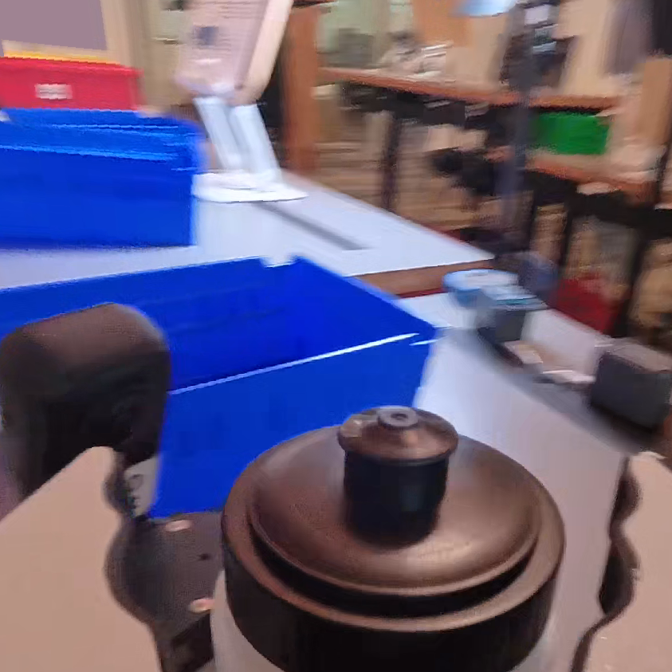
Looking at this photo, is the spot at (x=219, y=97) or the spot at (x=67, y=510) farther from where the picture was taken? The spot at (x=219, y=97).
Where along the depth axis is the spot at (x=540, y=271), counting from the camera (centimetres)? 72.7 cm.
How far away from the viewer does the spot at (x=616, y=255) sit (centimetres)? 273.8 cm.
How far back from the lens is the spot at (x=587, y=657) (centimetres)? 6.9 cm.
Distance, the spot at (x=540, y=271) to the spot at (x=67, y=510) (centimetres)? 68.8 cm.
